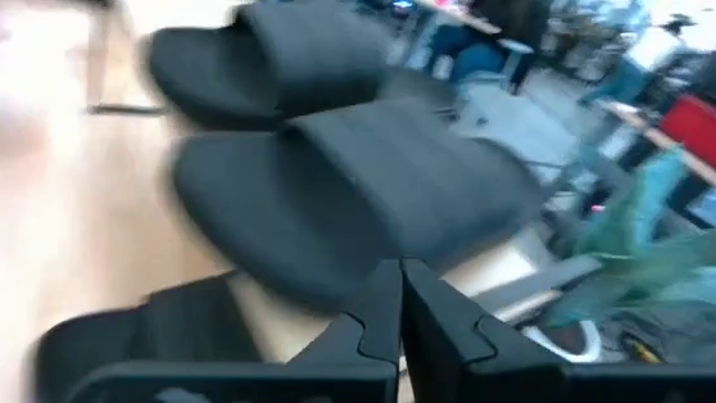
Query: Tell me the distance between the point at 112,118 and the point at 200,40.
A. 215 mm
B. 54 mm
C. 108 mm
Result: A
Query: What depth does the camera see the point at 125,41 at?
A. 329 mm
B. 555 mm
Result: B
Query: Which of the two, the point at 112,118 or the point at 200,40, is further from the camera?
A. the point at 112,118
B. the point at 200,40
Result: A
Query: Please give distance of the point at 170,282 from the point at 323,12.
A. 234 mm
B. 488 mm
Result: A
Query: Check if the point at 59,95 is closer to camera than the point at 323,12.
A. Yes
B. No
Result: B
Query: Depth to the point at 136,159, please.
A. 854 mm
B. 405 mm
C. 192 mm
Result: B
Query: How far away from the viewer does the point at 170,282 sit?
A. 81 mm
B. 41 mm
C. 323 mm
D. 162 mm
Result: C
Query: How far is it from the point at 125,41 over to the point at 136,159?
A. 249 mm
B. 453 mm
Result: A
